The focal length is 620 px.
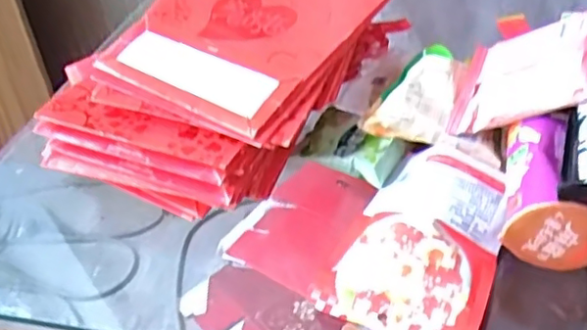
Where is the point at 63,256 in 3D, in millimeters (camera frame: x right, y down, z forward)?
(-446, 178, 1255)

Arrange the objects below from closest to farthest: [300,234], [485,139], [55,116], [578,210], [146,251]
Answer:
[578,210] → [485,139] → [55,116] → [300,234] → [146,251]

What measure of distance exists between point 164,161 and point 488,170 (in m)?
0.27

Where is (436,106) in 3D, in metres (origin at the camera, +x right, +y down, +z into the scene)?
(0.126, -0.052, 0.533)

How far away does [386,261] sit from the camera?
456mm

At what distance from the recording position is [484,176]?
19.23 inches

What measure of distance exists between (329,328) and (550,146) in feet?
2.00

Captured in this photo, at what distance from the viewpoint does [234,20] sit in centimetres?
60.5

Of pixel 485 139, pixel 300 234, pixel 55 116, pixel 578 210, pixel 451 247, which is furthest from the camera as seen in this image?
pixel 300 234

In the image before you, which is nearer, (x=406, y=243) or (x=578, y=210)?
(x=578, y=210)

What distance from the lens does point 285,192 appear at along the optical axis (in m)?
0.95

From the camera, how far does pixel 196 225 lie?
3.863ft

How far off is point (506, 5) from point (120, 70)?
2.312 feet

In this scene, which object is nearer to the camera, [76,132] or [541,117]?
[541,117]

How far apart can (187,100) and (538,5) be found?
0.72 metres

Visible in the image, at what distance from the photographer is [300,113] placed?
534 mm

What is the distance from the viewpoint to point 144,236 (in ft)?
4.00

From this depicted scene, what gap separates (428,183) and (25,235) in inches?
40.27

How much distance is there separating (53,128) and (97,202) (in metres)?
0.72

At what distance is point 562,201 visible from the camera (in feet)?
1.29

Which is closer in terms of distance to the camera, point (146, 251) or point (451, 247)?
point (451, 247)

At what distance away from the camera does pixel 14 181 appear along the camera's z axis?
1340 mm

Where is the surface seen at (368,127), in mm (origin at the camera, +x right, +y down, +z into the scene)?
(65, -32, 529)
